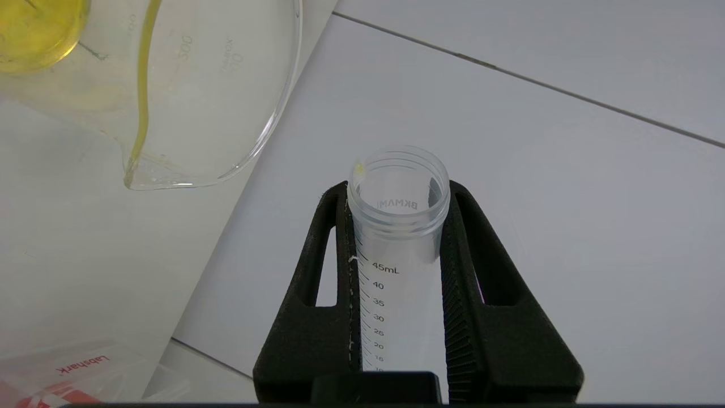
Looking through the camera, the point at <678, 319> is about 34.1 centimeters away.
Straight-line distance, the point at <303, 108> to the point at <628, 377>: 41.3 centimeters.
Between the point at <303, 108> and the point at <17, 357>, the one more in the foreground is the point at <17, 357>.
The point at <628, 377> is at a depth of 33.5 centimeters.
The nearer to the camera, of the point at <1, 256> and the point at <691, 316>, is the point at <1, 256>.
